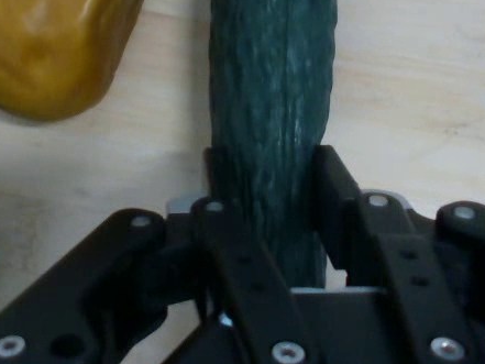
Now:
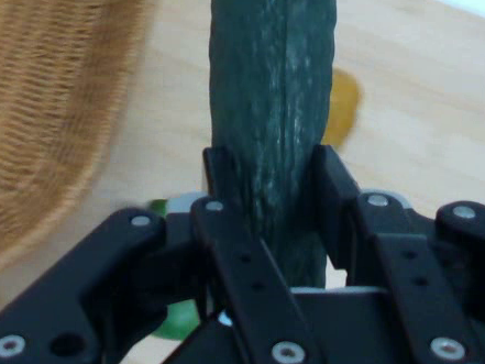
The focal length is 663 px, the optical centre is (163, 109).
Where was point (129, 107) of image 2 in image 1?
out of view
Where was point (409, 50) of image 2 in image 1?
out of view
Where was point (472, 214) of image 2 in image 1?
on the gripper
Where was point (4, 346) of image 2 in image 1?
on the gripper
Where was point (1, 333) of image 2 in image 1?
on the gripper
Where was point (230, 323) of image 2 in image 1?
on the gripper
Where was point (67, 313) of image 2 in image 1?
on the gripper
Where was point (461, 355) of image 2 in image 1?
on the gripper
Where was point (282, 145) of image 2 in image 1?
moved
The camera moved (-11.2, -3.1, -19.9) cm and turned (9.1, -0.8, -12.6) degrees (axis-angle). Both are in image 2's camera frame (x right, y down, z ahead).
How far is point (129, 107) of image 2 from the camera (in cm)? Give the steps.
In image 1: out of view, so can't triangulate
Depth ~ 45.1 cm
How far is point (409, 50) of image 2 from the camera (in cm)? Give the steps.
In image 1: out of view, so can't triangulate
Depth ~ 46.8 cm
